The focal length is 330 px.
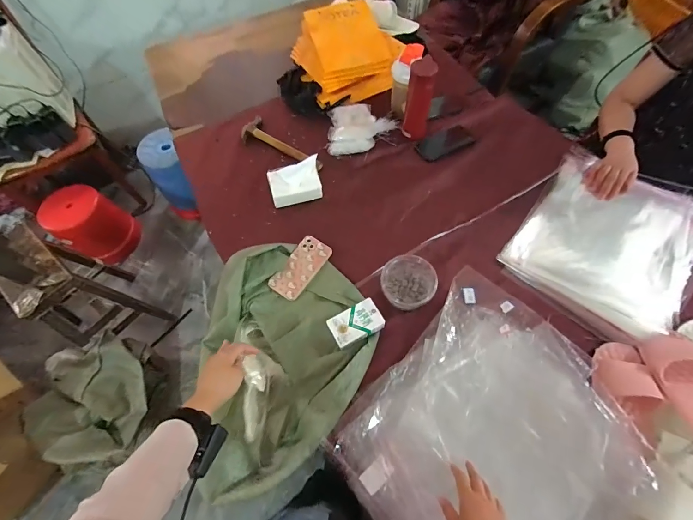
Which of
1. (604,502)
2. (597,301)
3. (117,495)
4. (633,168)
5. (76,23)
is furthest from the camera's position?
(76,23)

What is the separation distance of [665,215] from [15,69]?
6.593 ft

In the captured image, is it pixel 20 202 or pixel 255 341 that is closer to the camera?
pixel 255 341

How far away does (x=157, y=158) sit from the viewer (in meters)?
1.406

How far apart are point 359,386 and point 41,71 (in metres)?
1.633

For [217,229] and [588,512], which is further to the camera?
[217,229]

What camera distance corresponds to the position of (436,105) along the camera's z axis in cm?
109.2

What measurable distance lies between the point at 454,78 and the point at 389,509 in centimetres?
114.6

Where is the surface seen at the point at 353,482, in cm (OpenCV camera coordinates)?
(1.3, 38.5, 56.6)

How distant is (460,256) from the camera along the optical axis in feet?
2.512

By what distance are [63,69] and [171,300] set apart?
1013 millimetres

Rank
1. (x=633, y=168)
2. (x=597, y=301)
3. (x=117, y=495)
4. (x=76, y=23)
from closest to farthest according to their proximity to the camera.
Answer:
1. (x=117, y=495)
2. (x=597, y=301)
3. (x=633, y=168)
4. (x=76, y=23)

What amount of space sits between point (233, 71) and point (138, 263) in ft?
3.308

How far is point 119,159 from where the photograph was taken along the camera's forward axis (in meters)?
1.533

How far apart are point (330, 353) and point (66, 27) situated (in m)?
1.576

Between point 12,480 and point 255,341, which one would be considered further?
point 12,480

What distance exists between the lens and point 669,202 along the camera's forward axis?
76.9 centimetres

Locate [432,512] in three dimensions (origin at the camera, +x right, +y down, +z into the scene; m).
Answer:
(0.138, 0.407, 0.527)

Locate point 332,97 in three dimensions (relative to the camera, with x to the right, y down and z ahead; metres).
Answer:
(-0.043, -0.483, 0.974)

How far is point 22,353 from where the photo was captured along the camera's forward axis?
1293mm

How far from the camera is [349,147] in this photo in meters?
0.901

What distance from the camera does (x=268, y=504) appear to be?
104.0 centimetres

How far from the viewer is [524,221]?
0.767 m
